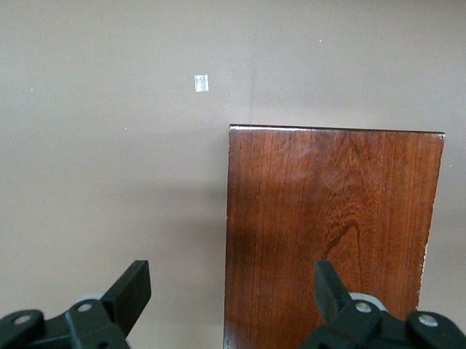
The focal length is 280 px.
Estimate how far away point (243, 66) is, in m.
0.510
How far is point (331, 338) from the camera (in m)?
0.086
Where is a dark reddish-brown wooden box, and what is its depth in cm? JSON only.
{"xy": [327, 233], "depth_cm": 34.7}
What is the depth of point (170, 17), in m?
0.494
